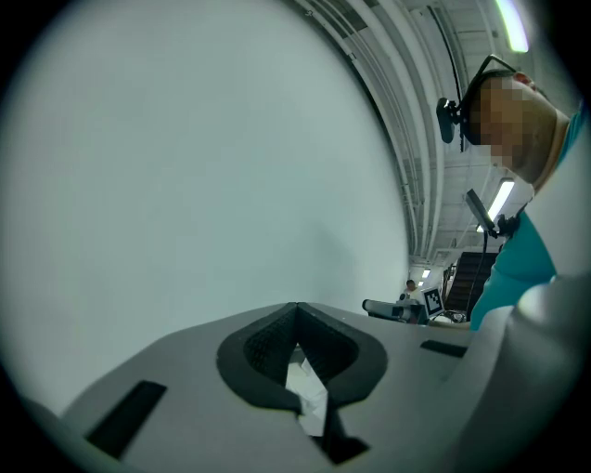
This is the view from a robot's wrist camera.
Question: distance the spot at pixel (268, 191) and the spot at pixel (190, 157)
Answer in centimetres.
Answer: 12.9 cm

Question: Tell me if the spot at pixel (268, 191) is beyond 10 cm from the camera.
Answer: Yes

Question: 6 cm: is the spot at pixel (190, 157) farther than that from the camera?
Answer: Yes

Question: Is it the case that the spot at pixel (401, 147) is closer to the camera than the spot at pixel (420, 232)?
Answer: Yes

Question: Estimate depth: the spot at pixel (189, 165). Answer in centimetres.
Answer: 14.4 cm

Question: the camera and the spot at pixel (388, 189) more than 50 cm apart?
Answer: Yes

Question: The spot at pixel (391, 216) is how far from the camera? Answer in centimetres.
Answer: 102.8 cm

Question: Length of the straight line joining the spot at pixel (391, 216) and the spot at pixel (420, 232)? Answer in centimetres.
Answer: 209.1 cm

